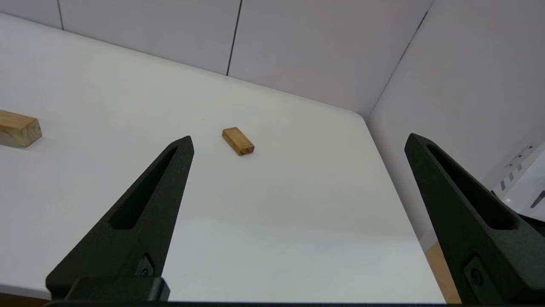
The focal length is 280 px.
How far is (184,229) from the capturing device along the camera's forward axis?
322 mm

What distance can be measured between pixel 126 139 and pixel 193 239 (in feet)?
0.68

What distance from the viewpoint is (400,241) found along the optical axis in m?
0.39

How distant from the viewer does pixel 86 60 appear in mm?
568

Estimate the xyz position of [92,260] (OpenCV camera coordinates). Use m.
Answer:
(-0.043, 0.025, 0.065)

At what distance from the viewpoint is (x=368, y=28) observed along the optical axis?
58.8 centimetres

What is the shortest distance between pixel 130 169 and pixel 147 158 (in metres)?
0.03

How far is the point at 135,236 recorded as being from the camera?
0.07 m

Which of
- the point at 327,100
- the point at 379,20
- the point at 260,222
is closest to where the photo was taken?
the point at 260,222

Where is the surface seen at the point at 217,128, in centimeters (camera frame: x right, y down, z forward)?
(-10.1, -4.6, 50.0)

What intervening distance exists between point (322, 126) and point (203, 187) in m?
0.33

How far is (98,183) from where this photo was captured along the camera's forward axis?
13.45 inches

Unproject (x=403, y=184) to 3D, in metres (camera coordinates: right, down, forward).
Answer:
(0.244, 0.057, 0.513)

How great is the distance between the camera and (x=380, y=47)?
0.61 meters

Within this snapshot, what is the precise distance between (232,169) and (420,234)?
319 mm

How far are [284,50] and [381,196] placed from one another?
14.90 inches

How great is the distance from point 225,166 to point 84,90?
0.30 meters

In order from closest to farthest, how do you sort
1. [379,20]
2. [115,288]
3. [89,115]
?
1. [115,288]
2. [89,115]
3. [379,20]

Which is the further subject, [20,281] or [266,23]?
[266,23]

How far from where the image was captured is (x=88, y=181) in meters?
0.34

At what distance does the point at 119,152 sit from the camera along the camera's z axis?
0.39 meters

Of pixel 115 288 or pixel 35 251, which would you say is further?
pixel 35 251

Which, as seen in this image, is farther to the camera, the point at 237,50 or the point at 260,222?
the point at 237,50
